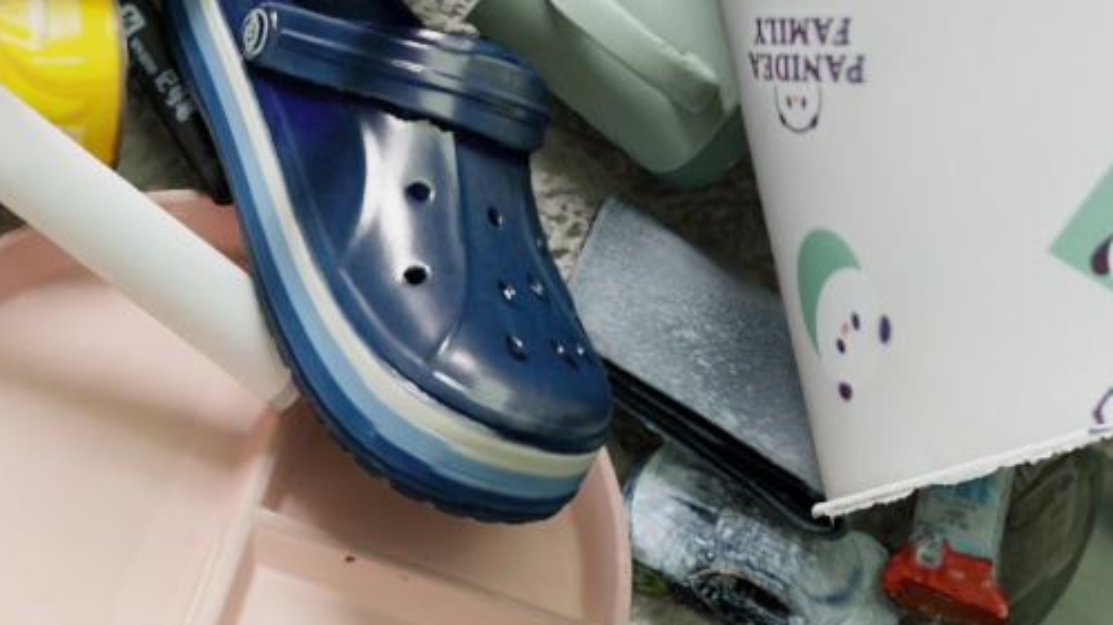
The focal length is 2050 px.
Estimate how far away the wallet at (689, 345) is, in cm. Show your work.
Opposite edges: (608, 199), (842, 532)
Physical span ≈ 13.8 cm
Span in pixels = sqrt((842 - 608)^2 + (532 - 199)^2) = 407 px
Distance = focal length * physical span / span in pixels = 2050 * 13.8 / 407 = 69.5 cm
